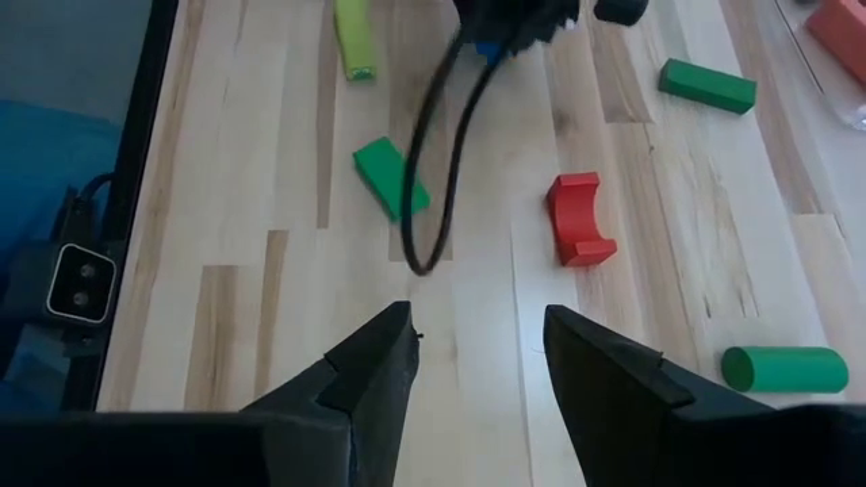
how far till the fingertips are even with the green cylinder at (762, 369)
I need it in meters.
Roughly 0.130 meters ahead of the tips.

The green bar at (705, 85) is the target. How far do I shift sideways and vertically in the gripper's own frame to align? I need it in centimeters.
The sideways and vertical offset from the gripper's axis to the green bar at (705, 85) is 20.7 centimeters to the right and 5.3 centimeters up.

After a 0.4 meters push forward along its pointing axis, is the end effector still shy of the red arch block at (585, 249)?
nope

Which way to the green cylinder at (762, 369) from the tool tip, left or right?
Right for the green cylinder at (762, 369).

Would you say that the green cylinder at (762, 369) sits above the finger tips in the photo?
Nope.

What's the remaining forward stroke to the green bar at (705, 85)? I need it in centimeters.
28.5 centimeters.

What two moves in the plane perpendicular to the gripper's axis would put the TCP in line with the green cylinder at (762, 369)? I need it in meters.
Aligning the claw with the green cylinder at (762, 369) in the gripper frame takes 0.189 meters to the right and 0.112 meters down.

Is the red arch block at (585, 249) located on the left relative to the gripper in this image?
nope

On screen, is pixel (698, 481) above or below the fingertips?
Pixel (698, 481) appears below the fingertips in the 2D image.

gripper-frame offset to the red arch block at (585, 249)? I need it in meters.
Using the gripper's own axes, the move from the fingertips to the red arch block at (585, 249) is 0.085 meters to the right, 0.049 meters down and 0.175 meters forward.

